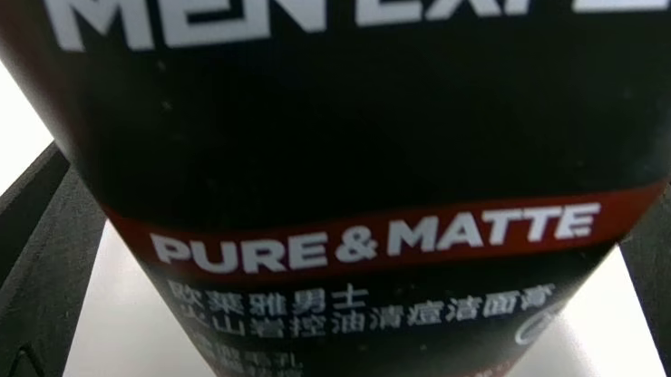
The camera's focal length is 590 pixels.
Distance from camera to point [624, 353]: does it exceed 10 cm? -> yep
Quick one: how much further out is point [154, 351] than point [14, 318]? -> 7.3 cm
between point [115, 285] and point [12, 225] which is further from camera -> point [115, 285]
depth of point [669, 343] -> 9.0 cm
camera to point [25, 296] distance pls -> 7.5 cm
